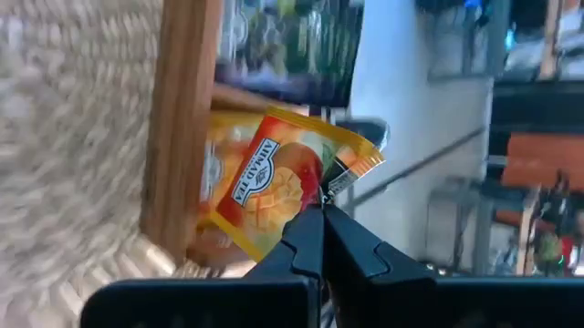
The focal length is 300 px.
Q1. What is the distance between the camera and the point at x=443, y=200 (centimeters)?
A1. 308.8 cm

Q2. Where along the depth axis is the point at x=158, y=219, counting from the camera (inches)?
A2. 5.9 in

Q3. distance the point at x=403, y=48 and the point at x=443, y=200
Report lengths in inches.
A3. 65.9 in

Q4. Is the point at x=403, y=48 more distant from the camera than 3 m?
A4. No

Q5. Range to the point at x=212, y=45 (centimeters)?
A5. 13.6 cm

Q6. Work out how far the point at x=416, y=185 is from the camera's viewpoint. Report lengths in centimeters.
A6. 276.4 cm

